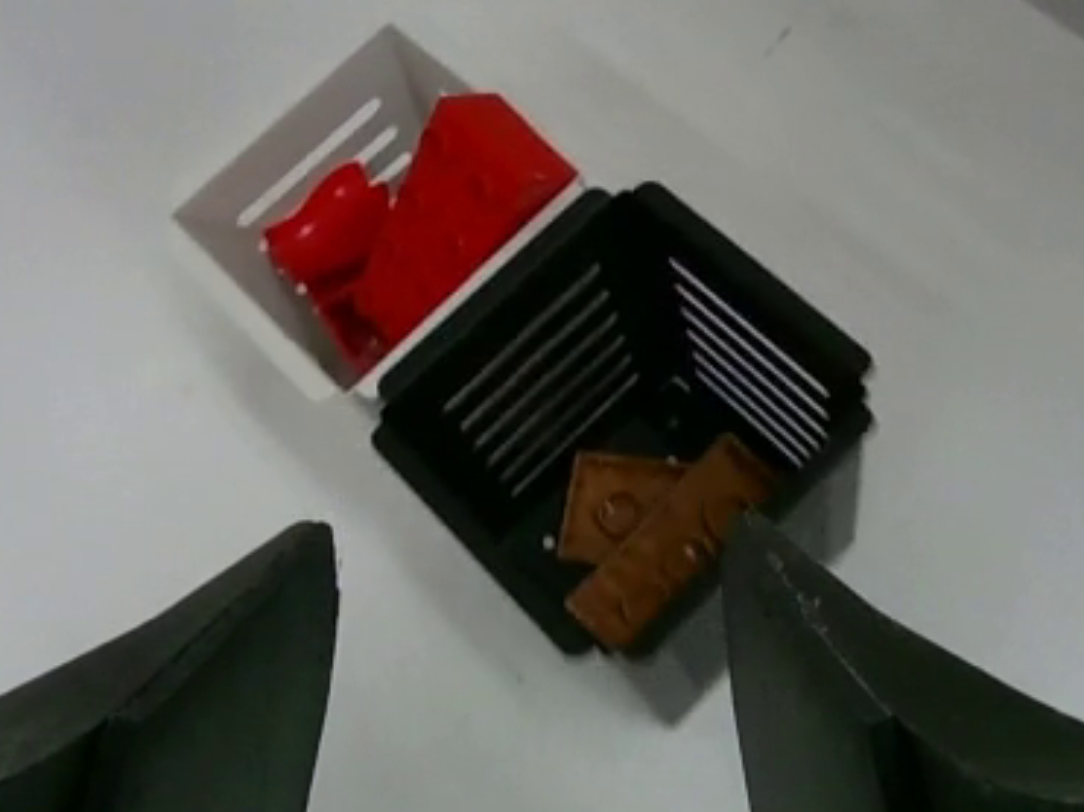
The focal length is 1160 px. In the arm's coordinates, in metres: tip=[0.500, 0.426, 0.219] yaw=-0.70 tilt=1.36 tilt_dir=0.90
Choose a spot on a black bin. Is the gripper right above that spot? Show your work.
Black bin: pixel (632, 334)
Spot straight below the gripper: (664, 781)
Offset right in the picture: about 0.001 m
Offset up in the picture: about 0.107 m
Picture right, in the arm's axes = (cos(yaw), sin(yaw)) = (cos(-0.70), sin(-0.70)) = (0.765, -0.644)
Picture up, in the arm's axes = (-sin(yaw), cos(yaw)) = (0.644, 0.765)
Move = offset right * picture right + offset up * picture up = 0.001 * (0.765, -0.644) + 0.107 * (0.644, 0.765) = (0.070, 0.081) m
New position = tip + move = (0.500, 0.426) + (0.070, 0.081) = (0.570, 0.507) m
Length of the move = sqrt(0.070^2 + 0.081^2) = 0.107 m
Lined up (within 0.02 m)? 0.107 >= 0.02, so no
